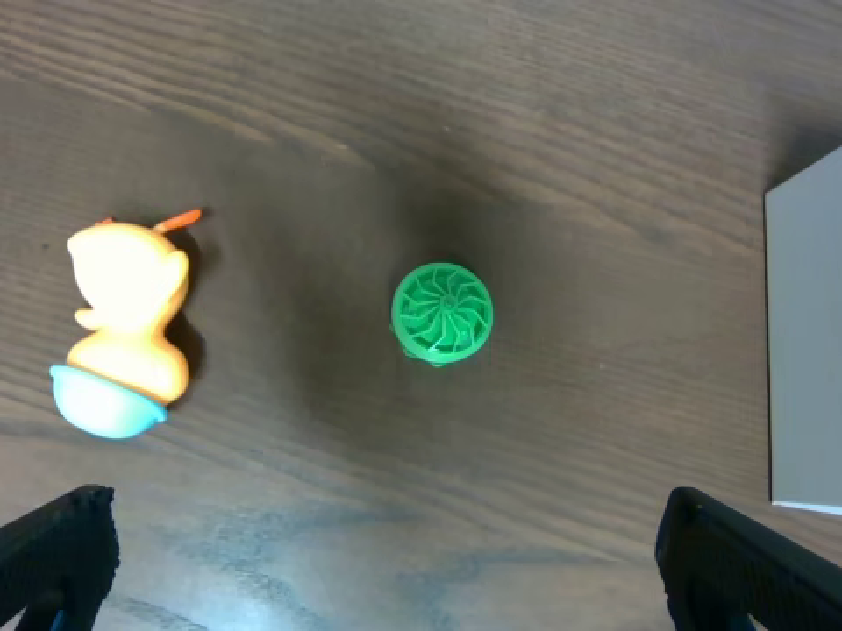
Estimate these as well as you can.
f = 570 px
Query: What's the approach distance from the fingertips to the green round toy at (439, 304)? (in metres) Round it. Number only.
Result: 0.19
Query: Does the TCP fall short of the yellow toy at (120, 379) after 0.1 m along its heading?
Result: Yes
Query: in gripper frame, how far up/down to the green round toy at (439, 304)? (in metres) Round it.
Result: 0.05 down
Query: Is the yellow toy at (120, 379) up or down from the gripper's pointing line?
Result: down
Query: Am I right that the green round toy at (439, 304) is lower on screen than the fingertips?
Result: No
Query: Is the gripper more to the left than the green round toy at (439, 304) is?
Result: Yes
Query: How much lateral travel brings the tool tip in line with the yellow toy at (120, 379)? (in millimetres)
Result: 114 left
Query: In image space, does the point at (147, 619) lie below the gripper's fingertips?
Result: Yes
